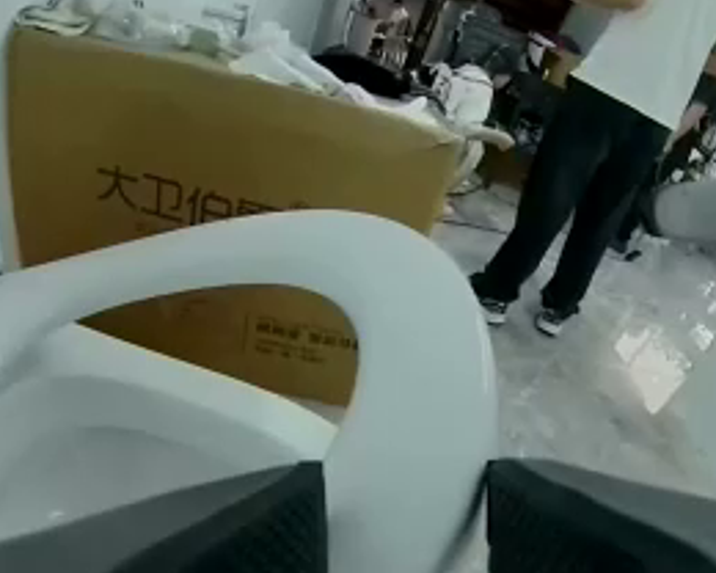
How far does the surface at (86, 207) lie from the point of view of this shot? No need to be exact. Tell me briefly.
27 in or so.
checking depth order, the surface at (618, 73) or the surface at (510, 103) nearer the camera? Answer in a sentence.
The surface at (618, 73) is the nearer one.
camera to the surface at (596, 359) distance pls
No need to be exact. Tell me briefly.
Roughly 56 in from the viewpoint.
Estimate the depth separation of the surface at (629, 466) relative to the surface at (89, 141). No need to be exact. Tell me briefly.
Looks like 15 in.
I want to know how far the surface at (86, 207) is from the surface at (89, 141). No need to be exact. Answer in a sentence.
I'd say 5 in.
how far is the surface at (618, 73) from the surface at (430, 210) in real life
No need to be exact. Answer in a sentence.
My estimate is 32 in.
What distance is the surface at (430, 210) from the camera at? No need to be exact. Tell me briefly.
27 in or so.
